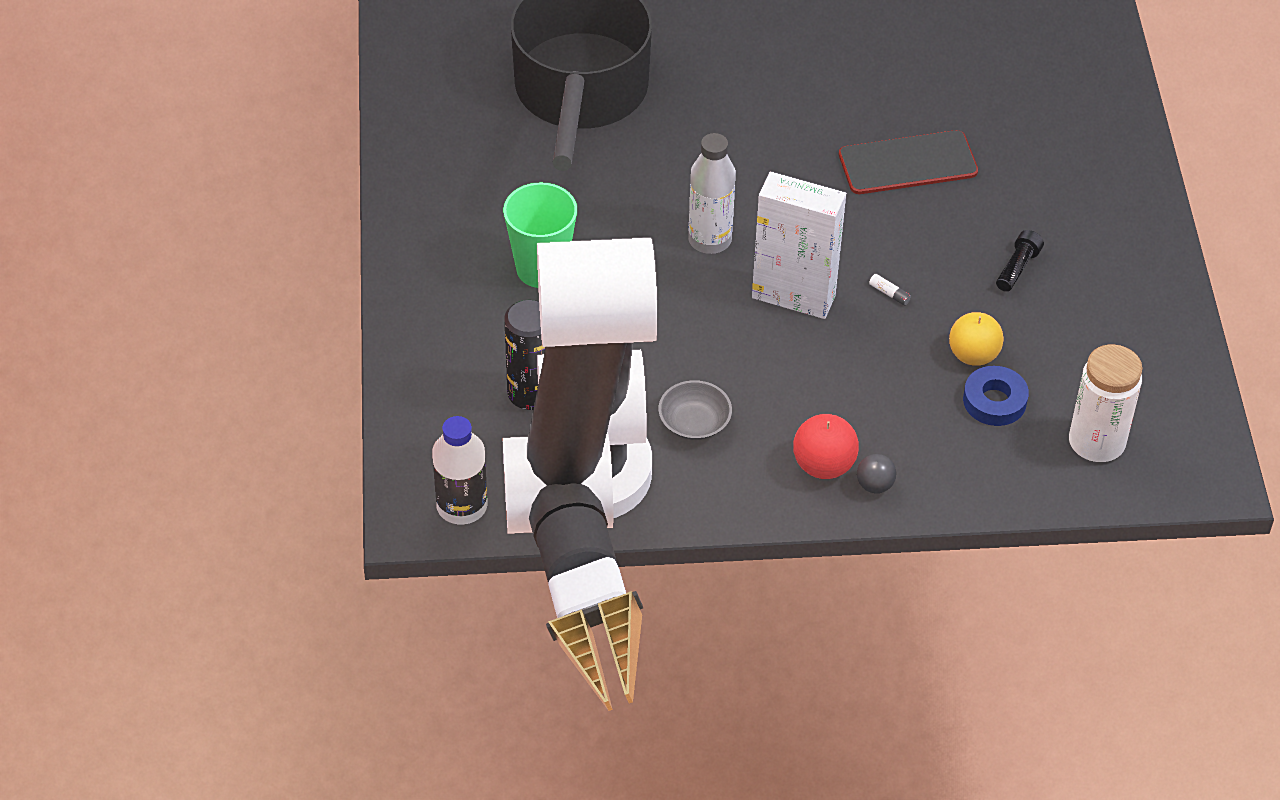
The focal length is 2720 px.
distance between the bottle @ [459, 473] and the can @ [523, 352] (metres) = 0.17
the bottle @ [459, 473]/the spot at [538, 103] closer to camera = bottle @ [459, 473]
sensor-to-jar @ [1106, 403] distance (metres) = 2.90
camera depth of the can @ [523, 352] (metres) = 2.94
